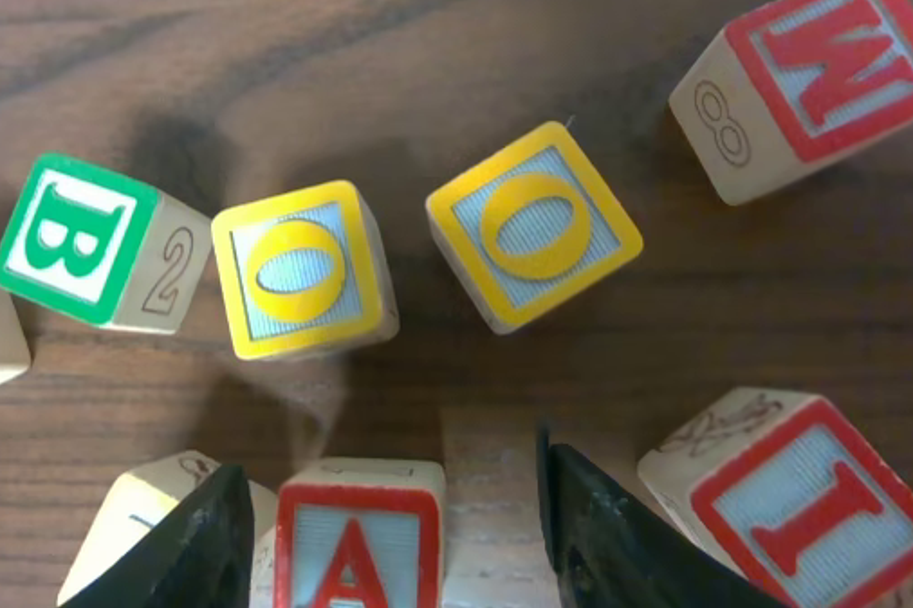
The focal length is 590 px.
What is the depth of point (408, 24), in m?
0.147
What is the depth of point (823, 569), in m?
0.094
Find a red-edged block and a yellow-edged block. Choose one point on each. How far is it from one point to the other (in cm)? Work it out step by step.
Red-edged block: at (843, 56), depth ~ 10.2 cm
Yellow-edged block: at (534, 231), depth ~ 10.7 cm
Gap across the image ~ 6.2 cm
Depth gap = 10.7 - 10.2 = 0.5 cm
Distance = sqrt(gap across the image**2 + depth gap**2) = sqrt(6.2**2 + 0.5**2) = 6.2 cm
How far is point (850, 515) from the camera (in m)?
0.094
